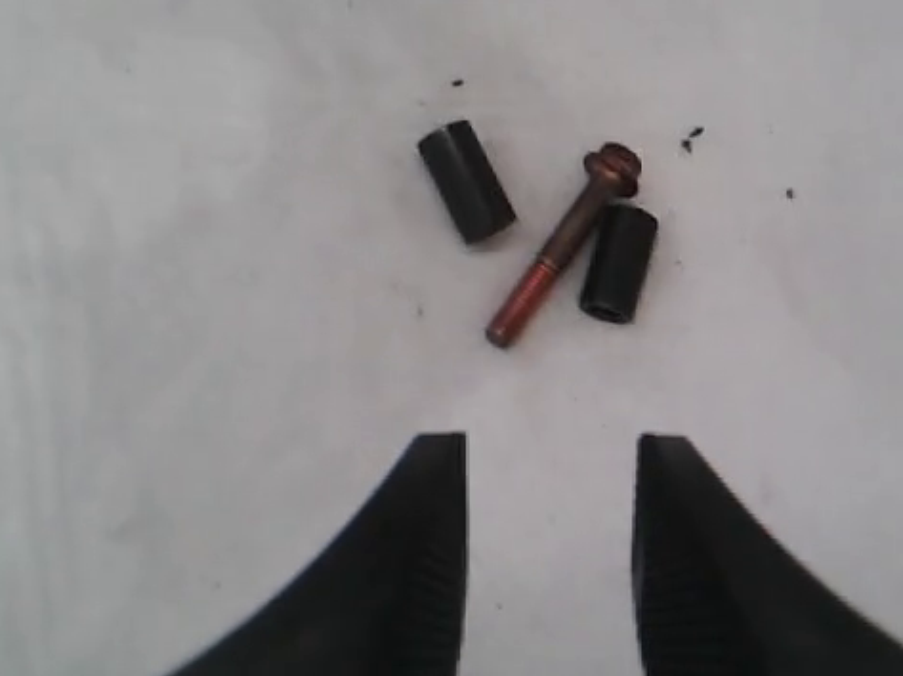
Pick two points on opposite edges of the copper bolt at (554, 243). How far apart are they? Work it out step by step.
Actual size ≈ 7.0 cm
Endpoints: (487, 326), (629, 152)
Size in the image = sqrt((629 - 487)^2 + (326 - 152)^2) = 225 px
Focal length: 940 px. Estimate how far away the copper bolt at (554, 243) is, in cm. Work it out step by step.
Depth = focal length * actual size / size in the image = 940 * 7.0 / 225 = 29.2 cm
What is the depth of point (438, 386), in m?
0.27
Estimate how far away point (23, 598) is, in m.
0.23
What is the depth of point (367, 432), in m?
0.26
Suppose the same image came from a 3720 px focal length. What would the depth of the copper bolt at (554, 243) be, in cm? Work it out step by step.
Depth = focal length * actual size / size in the image = 3720 * 7.0 / 225 = 115.7 cm
